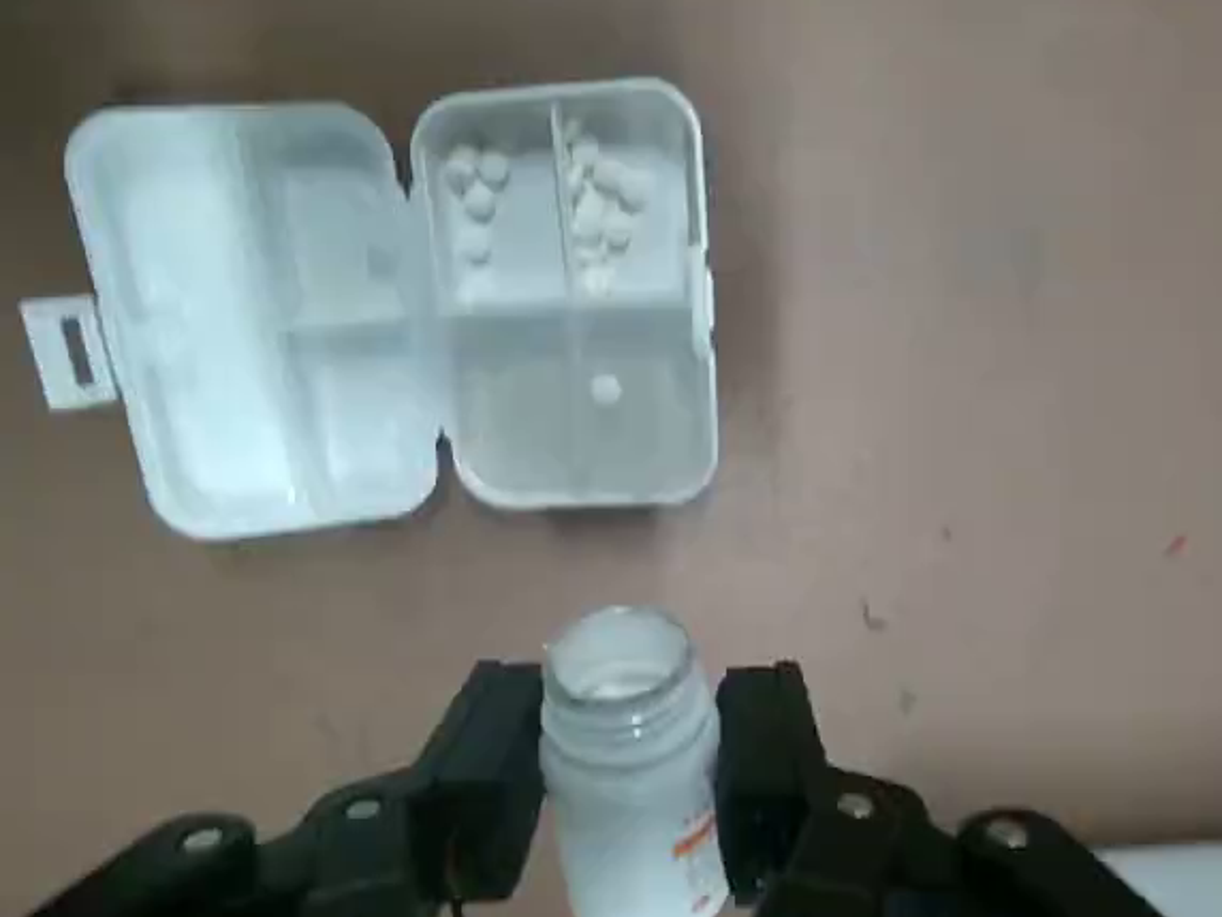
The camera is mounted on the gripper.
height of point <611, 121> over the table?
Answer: about 19 mm
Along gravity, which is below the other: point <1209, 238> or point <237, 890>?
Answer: point <1209, 238>
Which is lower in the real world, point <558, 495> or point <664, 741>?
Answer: point <558, 495>
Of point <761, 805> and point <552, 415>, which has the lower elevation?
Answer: point <552, 415>
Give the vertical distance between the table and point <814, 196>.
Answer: about 0 mm
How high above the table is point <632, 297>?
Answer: about 22 mm
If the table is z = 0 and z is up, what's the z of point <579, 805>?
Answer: about 139 mm
